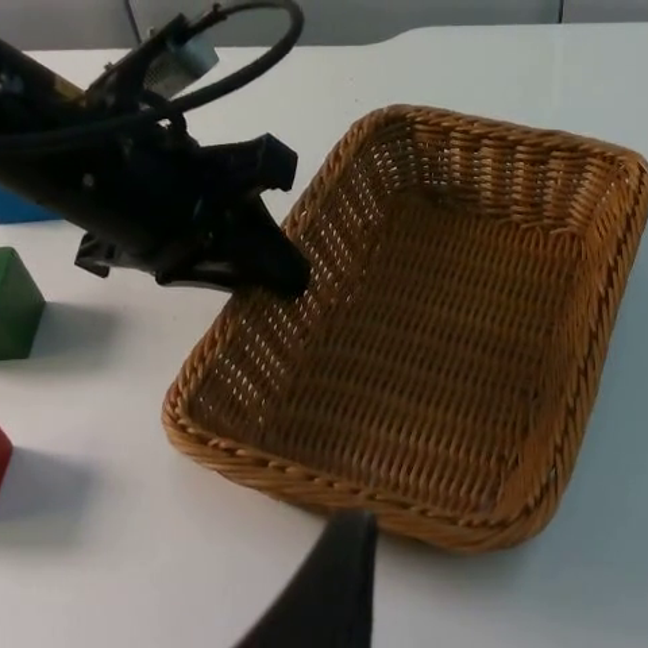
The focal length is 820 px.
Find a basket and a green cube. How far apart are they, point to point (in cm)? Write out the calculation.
Basket: at (419, 394), depth: about 47.6 cm
Green cube: at (11, 303), depth: about 50.0 cm
Offset across the image: about 25.1 cm
Depth offset = 50.0 - 47.6 = 2.4 cm
Straight-line distance = sqrt(offset across the image^2 + depth offset^2) = sqrt(25.1^2 + 2.4^2) = 25.2 cm
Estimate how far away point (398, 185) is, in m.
0.582
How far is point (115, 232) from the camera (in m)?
0.394
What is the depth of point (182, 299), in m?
0.544
